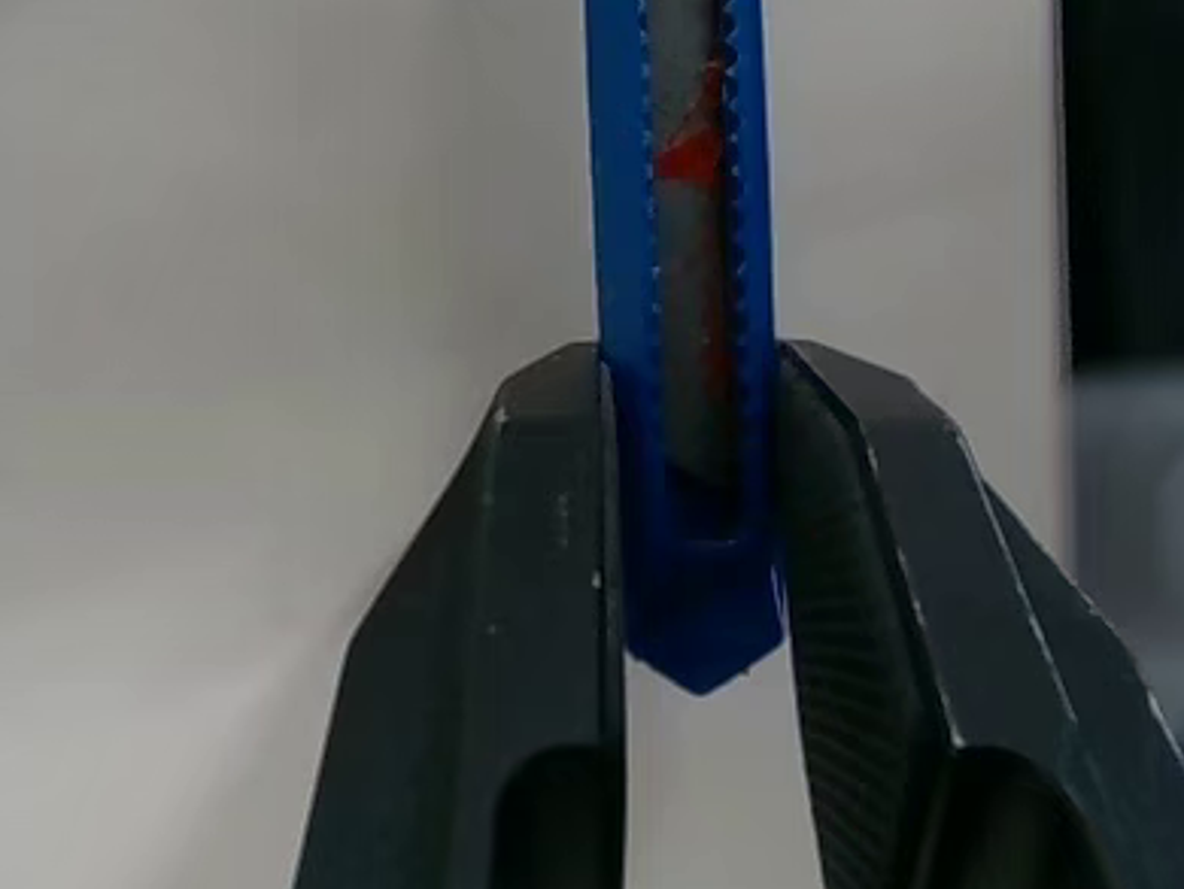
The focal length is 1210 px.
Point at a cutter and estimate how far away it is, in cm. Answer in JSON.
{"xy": [678, 116], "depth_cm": 9.3}
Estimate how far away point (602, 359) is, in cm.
8.9
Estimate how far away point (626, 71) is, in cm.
9.1
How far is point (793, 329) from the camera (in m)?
0.110
